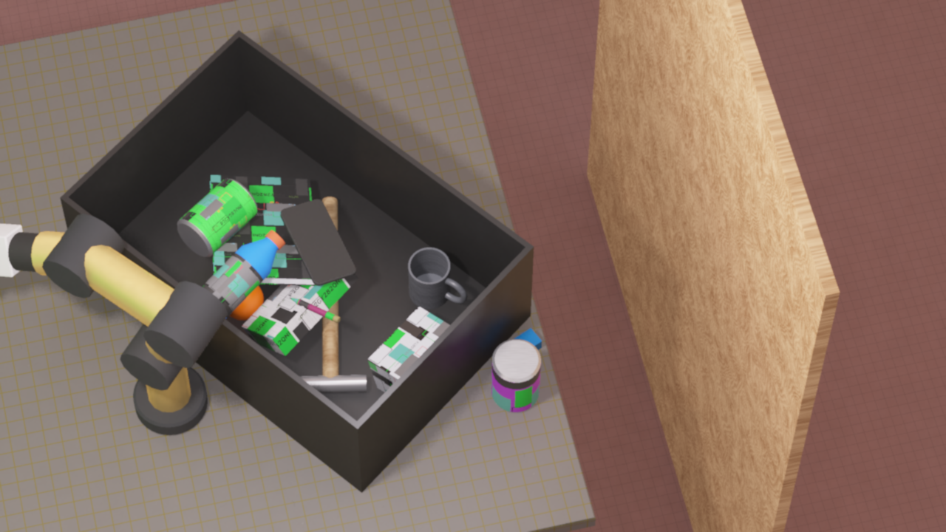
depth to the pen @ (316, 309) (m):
4.54
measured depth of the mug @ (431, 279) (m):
4.69
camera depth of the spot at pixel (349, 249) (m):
4.72
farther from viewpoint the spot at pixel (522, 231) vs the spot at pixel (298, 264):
spot at pixel (522, 231)
